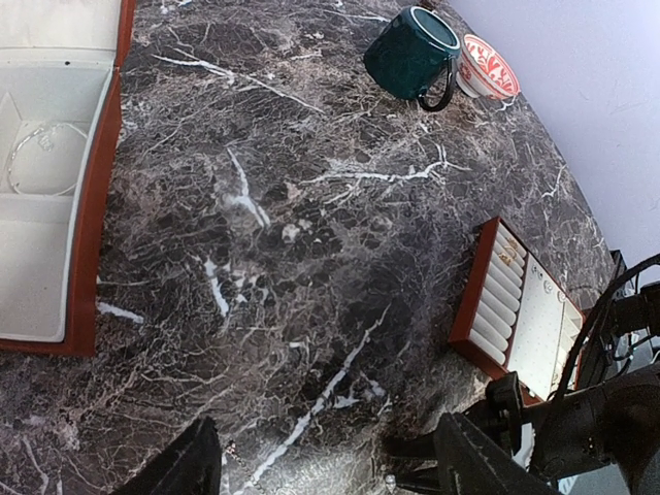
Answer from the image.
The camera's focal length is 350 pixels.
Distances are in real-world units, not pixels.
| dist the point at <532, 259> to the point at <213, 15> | 18 in |
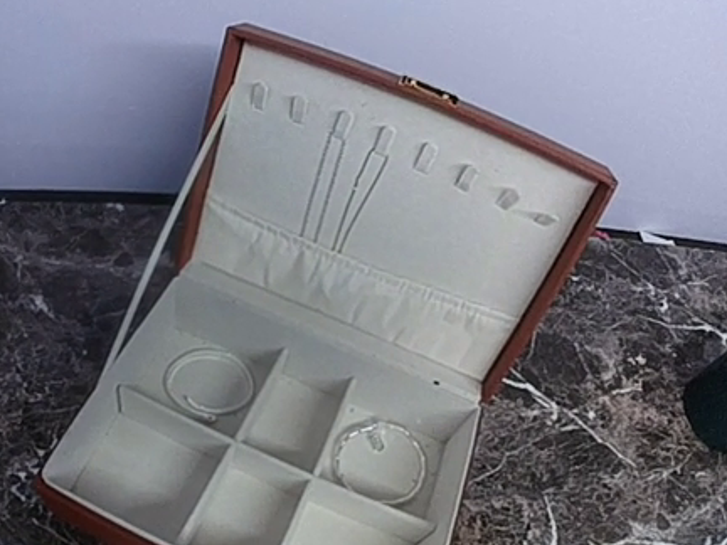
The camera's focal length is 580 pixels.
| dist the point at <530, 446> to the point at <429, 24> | 14 in |
